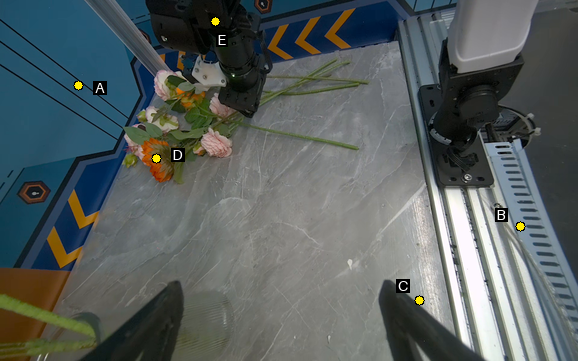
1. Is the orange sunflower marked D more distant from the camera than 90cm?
no
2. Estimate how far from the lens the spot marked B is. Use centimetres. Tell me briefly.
About 27.8cm from the camera.
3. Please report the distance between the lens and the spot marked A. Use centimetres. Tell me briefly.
49.6cm.
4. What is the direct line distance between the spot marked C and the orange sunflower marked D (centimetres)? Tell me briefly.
Roughly 51.2cm in a straight line.
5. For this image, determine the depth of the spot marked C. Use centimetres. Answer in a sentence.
It's 27.4cm away.
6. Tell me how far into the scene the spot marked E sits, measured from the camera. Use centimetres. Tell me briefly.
Looks like 23.5cm.
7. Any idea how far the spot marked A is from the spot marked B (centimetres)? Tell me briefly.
About 89.8cm, straight-line.
